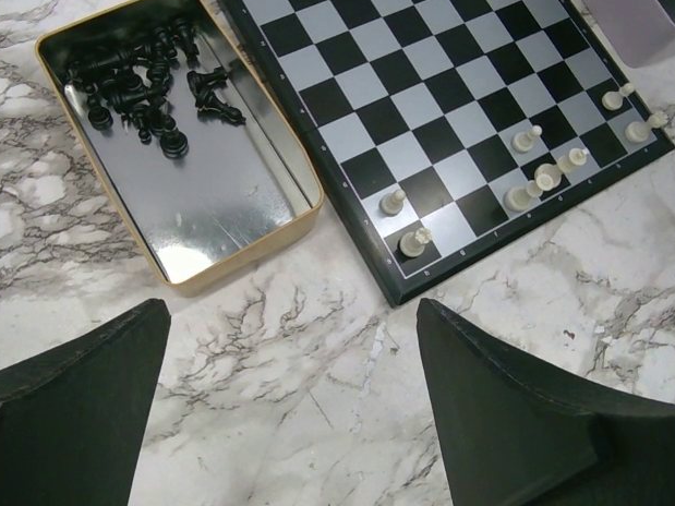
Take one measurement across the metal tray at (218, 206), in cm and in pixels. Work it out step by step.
Actual size ~ 12.8 cm
Opposite edges: (99, 175), (263, 88)
Size in the image = sqrt((263 - 99)**2 + (175 - 88)**2) = 186 px
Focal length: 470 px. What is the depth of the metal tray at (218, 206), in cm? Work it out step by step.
Depth = focal length * actual size / size in the image = 470 * 12.8 / 186 = 32.3 cm
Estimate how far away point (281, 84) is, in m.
0.355
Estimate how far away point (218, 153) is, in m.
0.349
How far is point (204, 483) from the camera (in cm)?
29.7
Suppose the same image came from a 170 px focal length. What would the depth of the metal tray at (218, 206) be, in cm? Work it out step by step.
Depth = focal length * actual size / size in the image = 170 * 12.8 / 186 = 11.7 cm
